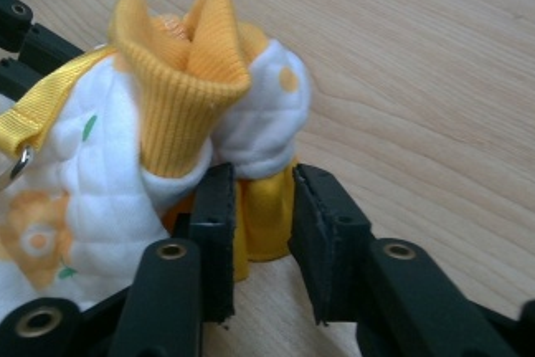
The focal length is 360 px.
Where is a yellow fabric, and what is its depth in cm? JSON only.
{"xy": [185, 93], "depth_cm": 6.5}
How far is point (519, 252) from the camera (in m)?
0.113
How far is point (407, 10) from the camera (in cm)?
18.3
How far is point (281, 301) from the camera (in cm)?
11.5
